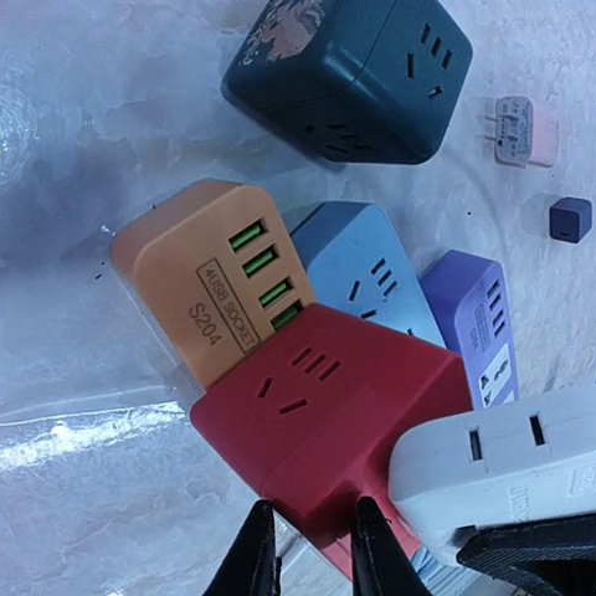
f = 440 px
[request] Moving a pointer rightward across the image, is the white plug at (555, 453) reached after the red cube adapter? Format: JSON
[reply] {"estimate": "yes"}
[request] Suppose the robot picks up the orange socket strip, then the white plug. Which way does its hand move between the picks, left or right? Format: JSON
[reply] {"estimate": "right"}
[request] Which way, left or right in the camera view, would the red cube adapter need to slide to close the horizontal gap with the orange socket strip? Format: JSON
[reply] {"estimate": "left"}
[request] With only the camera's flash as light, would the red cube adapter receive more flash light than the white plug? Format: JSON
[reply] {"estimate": "no"}
